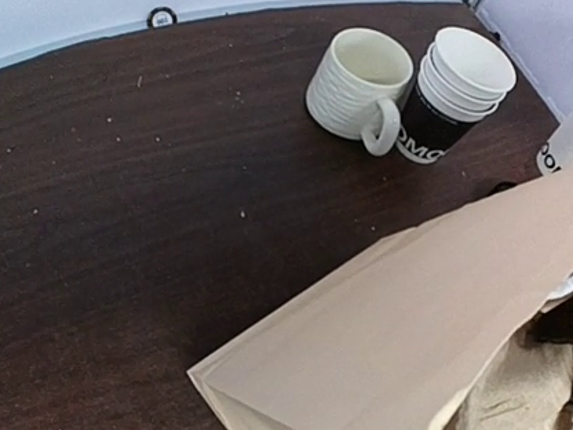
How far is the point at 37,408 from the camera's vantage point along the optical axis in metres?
0.317

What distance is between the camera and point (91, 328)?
357 millimetres

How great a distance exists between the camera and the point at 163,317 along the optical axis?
0.374m

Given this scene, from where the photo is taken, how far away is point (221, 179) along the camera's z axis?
0.449m

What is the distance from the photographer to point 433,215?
478 mm

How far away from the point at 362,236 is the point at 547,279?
33.1 centimetres

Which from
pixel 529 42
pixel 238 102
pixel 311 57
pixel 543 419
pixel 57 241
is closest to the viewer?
pixel 543 419

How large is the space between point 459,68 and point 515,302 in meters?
0.334

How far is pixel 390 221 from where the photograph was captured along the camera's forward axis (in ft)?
1.522

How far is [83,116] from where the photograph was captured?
45.7 cm

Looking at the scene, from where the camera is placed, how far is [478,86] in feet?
1.264

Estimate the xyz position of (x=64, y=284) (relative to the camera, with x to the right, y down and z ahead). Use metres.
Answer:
(-0.195, 0.055, 0.370)

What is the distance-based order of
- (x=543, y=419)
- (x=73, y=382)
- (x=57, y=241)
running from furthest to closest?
(x=57, y=241)
(x=73, y=382)
(x=543, y=419)

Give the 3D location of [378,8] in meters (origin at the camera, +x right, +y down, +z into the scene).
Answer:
(0.129, -0.315, 0.649)

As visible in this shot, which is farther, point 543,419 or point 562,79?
point 562,79

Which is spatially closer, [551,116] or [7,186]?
[7,186]

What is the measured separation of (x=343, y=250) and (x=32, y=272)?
0.290m

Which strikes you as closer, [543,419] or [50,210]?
[543,419]

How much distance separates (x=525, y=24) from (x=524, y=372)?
730mm

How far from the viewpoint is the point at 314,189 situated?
0.464m

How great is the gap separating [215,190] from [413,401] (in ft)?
1.162

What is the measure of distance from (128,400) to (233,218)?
0.188m

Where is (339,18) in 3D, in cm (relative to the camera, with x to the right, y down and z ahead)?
(6.8, -27.9, 61.6)
